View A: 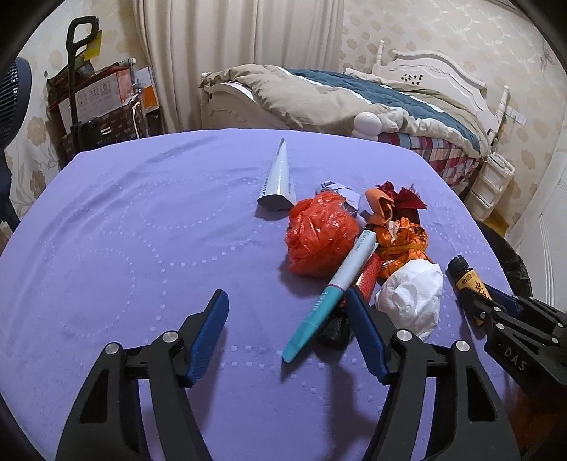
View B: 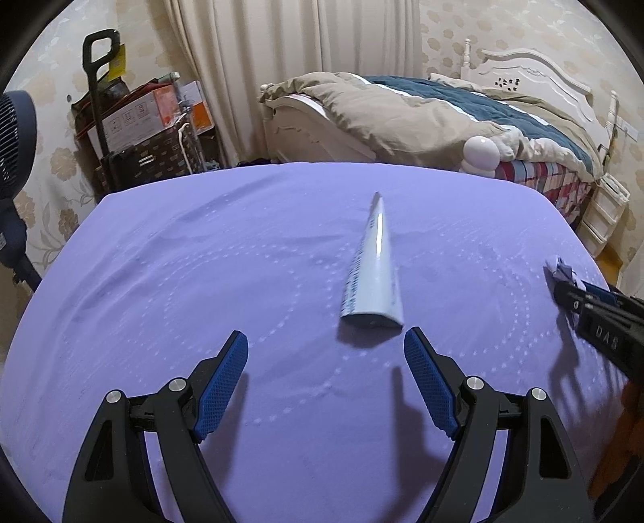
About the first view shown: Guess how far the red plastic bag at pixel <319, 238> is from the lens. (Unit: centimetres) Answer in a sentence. The camera is separated from the red plastic bag at pixel <319, 238> by 13.7 centimetres.
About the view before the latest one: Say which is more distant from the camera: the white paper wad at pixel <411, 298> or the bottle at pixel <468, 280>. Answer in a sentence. Given the white paper wad at pixel <411, 298> and the bottle at pixel <468, 280>, the farther one from the lens is the bottle.
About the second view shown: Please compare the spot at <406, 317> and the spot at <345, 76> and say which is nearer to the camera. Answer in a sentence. Between the spot at <406, 317> and the spot at <345, 76>, the one more in the foreground is the spot at <406, 317>.
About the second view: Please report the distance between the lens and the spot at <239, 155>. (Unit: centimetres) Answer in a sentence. The camera is separated from the spot at <239, 155> by 165.2 centimetres.
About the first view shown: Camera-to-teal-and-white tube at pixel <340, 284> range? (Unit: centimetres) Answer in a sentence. Relative to the camera, the teal-and-white tube at pixel <340, 284> sits at a depth of 12.5 centimetres.
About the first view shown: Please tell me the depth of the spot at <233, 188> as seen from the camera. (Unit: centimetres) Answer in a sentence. Seen from the camera, the spot at <233, 188> lies at a depth of 22.7 centimetres.
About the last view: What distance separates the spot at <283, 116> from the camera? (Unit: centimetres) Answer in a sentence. The estimated depth of the spot at <283, 116> from the camera is 109.1 centimetres.
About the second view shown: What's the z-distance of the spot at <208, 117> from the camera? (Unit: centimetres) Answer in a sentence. Measured from the camera, the spot at <208, 117> is 120.4 centimetres away.
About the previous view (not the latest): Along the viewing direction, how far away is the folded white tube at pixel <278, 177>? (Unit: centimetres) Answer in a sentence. The folded white tube at pixel <278, 177> lies at roughly 20.0 centimetres from the camera.
